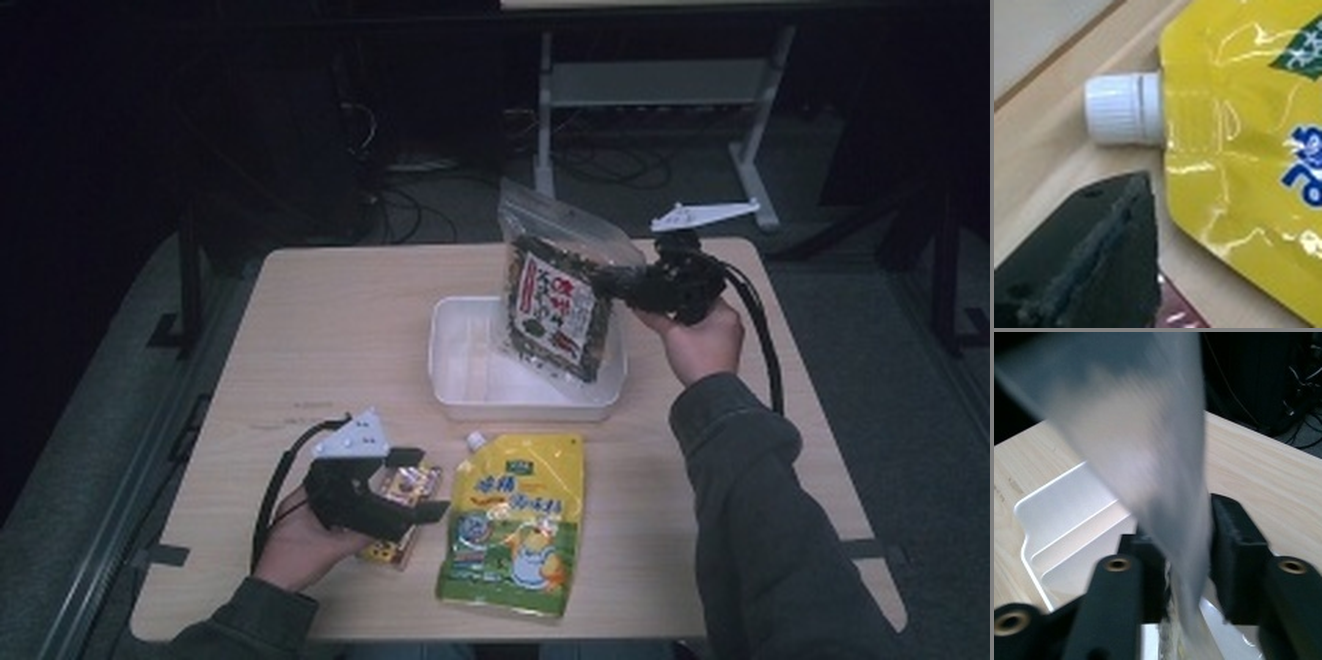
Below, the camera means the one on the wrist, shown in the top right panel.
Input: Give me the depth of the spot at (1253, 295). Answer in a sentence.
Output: From the viewpoint of this photo, the spot at (1253, 295) is 176 mm away.
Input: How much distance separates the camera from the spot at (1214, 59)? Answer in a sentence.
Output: The distance from the camera to the spot at (1214, 59) comes out to 209 mm.
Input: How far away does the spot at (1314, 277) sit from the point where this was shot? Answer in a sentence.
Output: From the viewpoint of this photo, the spot at (1314, 277) is 164 mm away.
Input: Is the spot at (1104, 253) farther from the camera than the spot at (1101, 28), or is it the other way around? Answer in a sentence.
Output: Of the pair the spot at (1104, 253) and the spot at (1101, 28), the one farther out is the spot at (1101, 28).
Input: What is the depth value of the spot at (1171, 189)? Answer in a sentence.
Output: The spot at (1171, 189) is at a depth of 185 mm.
